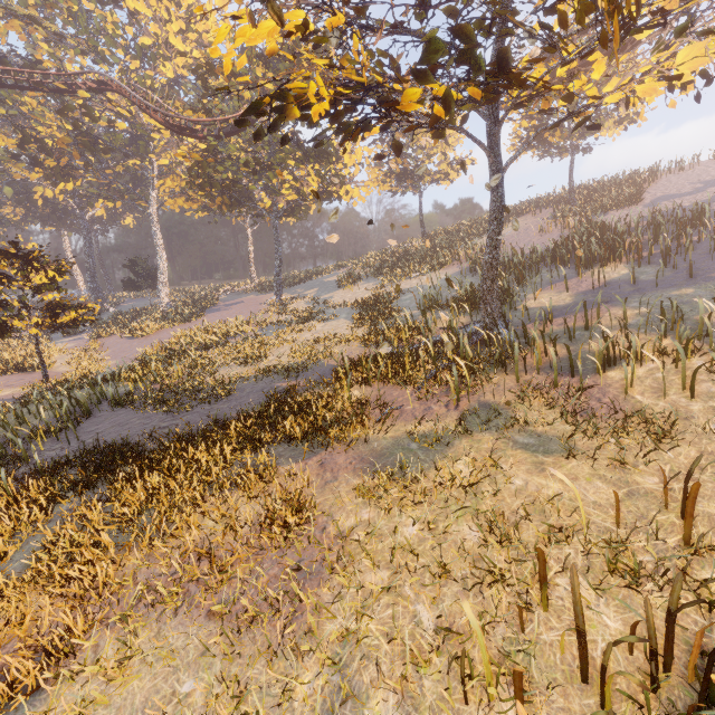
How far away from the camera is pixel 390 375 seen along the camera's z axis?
1038 centimetres

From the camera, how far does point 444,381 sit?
30.9ft

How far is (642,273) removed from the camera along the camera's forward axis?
13.3 m

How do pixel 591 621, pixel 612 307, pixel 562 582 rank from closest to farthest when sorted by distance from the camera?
1. pixel 591 621
2. pixel 562 582
3. pixel 612 307

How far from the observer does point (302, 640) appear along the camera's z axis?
427 cm

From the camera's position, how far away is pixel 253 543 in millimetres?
5680

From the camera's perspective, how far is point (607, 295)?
1241cm

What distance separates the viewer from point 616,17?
3740 millimetres

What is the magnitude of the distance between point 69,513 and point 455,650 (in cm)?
818

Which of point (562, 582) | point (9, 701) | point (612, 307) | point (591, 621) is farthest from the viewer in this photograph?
point (612, 307)

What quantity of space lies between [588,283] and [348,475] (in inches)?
504

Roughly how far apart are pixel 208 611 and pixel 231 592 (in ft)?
1.14

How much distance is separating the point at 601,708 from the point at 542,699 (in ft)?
1.70

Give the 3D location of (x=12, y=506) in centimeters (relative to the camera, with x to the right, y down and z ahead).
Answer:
(-737, 319, 764)

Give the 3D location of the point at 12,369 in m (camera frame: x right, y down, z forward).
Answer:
(-22.17, 0.75, 23.00)

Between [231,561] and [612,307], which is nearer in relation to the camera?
[231,561]

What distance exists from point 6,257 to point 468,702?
25.2m

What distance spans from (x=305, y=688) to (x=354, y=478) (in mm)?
3315

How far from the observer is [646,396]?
7.15 meters

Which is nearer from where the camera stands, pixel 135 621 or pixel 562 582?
pixel 562 582

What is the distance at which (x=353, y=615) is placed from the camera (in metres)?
4.42

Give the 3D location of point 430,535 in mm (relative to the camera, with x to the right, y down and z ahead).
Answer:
(1082, 2634, 5285)

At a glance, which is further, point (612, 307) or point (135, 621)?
point (612, 307)
